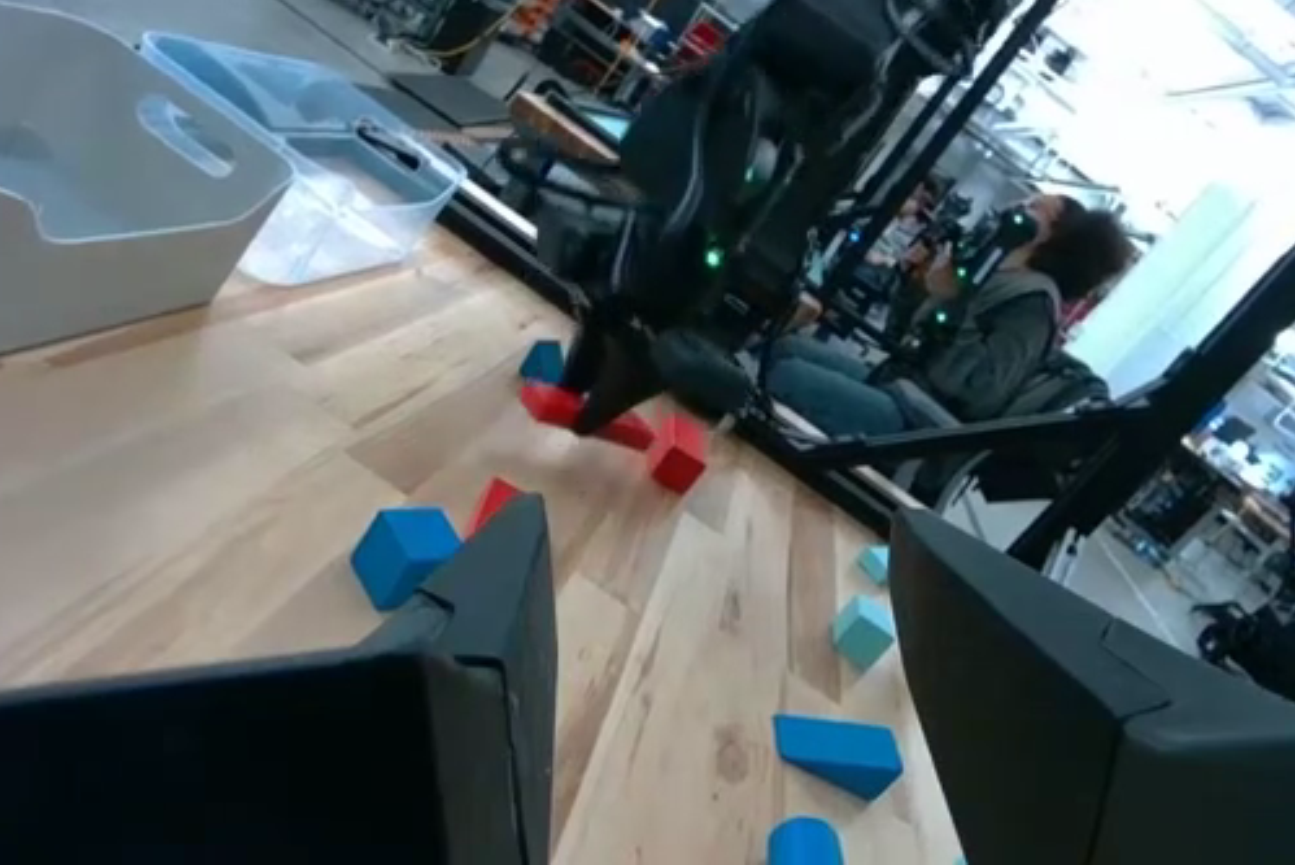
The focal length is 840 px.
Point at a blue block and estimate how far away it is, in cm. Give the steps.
Position in the image: (844, 752)
Edge pixels: (832, 783), (841, 719)
Span in pixels = sqrt((841 - 832)**2 + (783 - 719)**2) = 65 px
Actual span ~ 3.4 cm
Depth = focal length * actual span / span in pixels = 840 * 3.4 / 65 = 43.9 cm
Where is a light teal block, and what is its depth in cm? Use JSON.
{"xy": [862, 629], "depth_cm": 54.6}
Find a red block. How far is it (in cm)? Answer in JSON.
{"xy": [678, 458], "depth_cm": 59.3}
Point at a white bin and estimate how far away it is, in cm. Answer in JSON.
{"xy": [76, 190], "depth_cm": 42.7}
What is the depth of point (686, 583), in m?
0.50
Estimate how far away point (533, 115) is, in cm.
173.1
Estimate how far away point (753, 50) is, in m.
0.48
